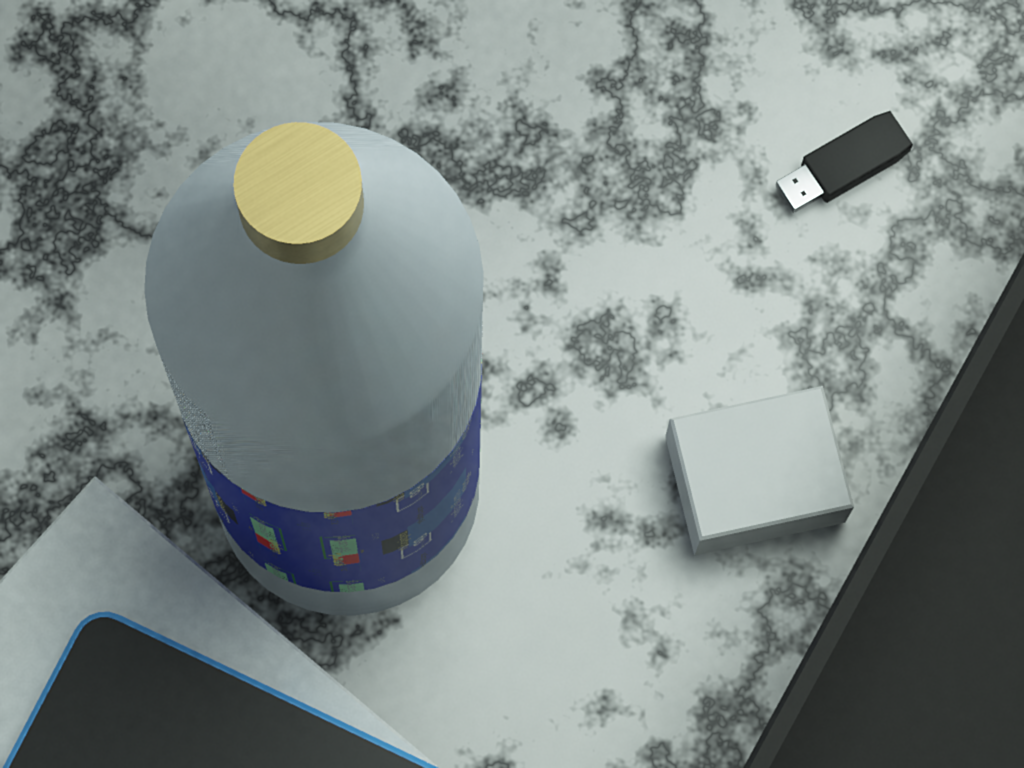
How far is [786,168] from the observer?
1028 mm

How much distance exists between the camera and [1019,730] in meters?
0.975

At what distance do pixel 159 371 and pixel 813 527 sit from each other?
0.742ft

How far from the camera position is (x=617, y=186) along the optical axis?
1025 mm

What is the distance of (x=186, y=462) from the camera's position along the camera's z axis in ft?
3.272

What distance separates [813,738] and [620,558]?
0.087 meters

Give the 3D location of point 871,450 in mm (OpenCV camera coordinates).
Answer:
(121, 22, 1002)

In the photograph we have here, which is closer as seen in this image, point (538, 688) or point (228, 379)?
point (228, 379)

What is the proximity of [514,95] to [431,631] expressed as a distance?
0.191 metres

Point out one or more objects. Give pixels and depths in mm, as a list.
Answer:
- bottle (326, 359): 737 mm
- USB stick (846, 161): 1019 mm

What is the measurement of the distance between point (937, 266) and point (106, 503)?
29.8cm

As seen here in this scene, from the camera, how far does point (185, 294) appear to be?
29.46 inches

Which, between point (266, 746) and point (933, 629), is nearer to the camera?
point (266, 746)

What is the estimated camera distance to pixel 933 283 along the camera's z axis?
40.07 inches

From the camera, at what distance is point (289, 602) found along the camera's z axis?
98.5 centimetres

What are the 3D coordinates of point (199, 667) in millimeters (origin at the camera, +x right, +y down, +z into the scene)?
(-95, 86, 907)

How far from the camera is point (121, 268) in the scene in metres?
1.015

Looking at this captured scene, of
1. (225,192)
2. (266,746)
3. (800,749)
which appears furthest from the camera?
(800,749)
